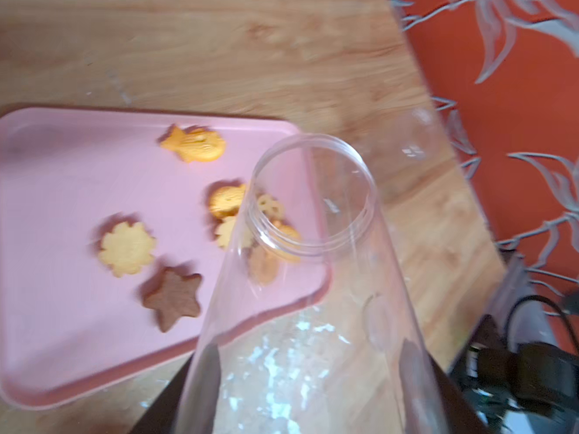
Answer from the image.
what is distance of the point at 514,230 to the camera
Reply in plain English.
66.8 centimetres from the camera.
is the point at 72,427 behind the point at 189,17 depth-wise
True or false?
false
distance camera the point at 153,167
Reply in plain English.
Roughly 30.7 centimetres.
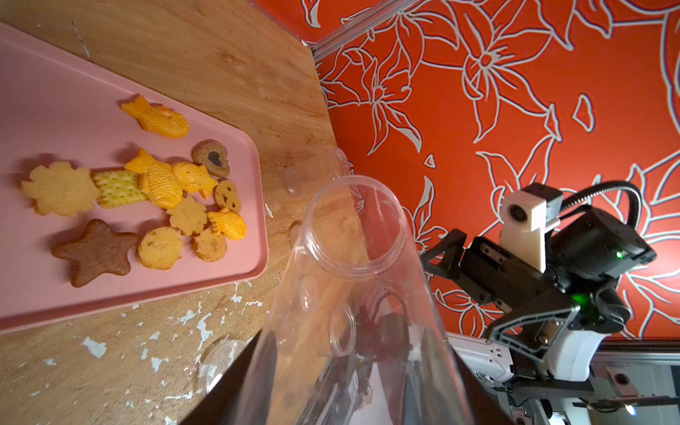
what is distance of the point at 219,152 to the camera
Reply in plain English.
34.6 centimetres from the camera.
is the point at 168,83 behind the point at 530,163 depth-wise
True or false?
false
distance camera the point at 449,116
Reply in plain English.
Roughly 70.0 centimetres.
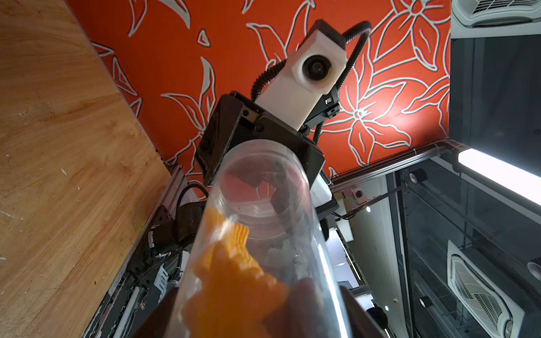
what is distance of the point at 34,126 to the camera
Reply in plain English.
32.5 centimetres from the camera.
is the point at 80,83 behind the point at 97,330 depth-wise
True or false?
true
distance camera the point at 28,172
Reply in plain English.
Roughly 29.6 centimetres.
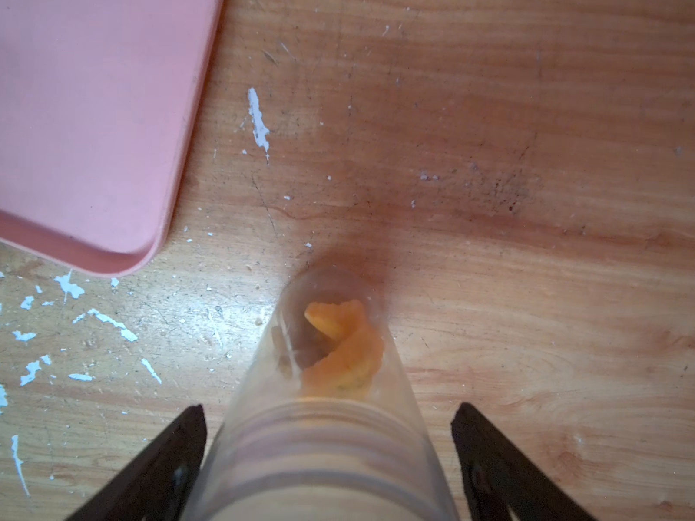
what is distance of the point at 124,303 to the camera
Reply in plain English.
16.9 centimetres from the camera.
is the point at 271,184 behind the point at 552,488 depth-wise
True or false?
true
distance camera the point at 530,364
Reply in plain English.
Roughly 19.2 centimetres.
